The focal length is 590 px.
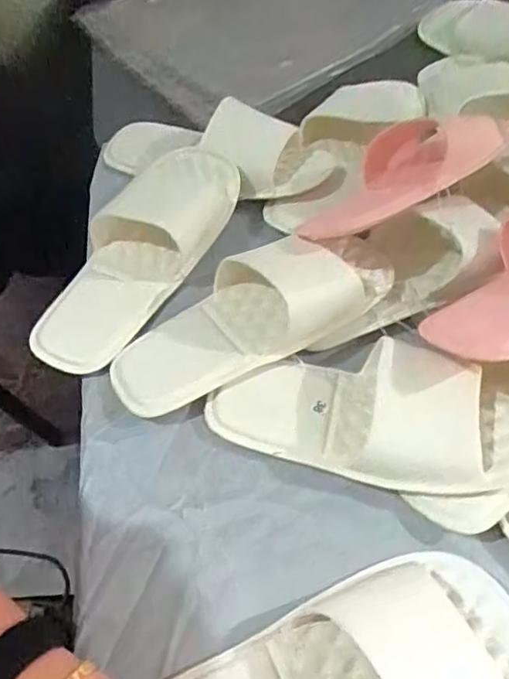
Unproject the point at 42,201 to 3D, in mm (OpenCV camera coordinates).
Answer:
(-258, -167, 706)

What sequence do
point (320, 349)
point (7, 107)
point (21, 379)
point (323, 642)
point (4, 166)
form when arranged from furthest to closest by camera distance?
point (21, 379), point (4, 166), point (7, 107), point (320, 349), point (323, 642)

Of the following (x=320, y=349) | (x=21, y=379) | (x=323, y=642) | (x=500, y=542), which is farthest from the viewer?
(x=21, y=379)

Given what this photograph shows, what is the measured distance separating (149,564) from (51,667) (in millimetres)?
103

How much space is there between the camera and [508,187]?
577 millimetres

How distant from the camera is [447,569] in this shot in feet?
1.22

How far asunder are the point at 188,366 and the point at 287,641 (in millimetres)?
195

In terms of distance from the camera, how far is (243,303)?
477mm

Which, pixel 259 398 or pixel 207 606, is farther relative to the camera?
pixel 259 398

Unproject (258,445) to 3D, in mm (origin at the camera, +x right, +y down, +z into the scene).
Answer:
(3, 74, 417)

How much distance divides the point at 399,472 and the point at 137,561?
0.585 ft

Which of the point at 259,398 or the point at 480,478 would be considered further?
the point at 259,398

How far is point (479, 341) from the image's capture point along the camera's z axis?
0.38 m

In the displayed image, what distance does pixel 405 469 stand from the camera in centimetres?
38.8

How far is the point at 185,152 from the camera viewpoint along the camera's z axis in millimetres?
551

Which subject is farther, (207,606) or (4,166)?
(4,166)

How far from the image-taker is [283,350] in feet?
1.47

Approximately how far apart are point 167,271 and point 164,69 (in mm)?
312

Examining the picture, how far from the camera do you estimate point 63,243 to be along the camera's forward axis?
77.6 cm

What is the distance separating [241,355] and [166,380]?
0.194 feet

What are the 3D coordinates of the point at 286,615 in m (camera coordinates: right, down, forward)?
(0.019, 0.166, 0.360)

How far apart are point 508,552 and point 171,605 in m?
0.22

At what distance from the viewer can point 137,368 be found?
1.486 feet
